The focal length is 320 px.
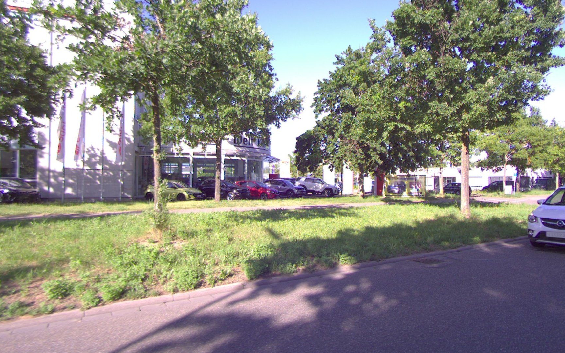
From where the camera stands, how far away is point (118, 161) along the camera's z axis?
19911mm

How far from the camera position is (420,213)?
44.5ft

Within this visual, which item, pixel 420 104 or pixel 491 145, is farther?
pixel 491 145

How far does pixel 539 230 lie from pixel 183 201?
54.2 ft

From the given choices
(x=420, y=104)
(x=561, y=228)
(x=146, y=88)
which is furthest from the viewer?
(x=420, y=104)

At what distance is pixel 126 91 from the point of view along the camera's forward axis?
19.3ft

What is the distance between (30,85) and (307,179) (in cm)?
2290

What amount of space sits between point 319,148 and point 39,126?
54.3 ft

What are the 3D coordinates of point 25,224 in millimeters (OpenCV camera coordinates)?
(-7500, 1335, 9506)

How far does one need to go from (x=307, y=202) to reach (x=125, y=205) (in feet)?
32.3

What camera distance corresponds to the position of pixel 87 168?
71.8ft

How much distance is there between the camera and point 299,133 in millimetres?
23775

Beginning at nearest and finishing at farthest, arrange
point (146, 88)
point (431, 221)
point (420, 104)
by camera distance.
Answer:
1. point (146, 88)
2. point (431, 221)
3. point (420, 104)

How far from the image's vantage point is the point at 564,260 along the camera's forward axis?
6.27m

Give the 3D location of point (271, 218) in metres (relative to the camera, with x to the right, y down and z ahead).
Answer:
(-0.35, 1.38, 10.95)

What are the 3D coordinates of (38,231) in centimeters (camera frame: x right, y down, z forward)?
(-618, 134, 825)

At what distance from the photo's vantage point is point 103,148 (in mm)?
22155

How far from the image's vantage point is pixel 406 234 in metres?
8.23

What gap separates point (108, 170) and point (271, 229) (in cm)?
1767

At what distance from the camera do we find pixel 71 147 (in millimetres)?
21561

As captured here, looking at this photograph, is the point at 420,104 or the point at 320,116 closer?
the point at 420,104

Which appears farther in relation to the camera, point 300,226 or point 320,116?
point 320,116

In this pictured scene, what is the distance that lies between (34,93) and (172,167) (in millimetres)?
12790
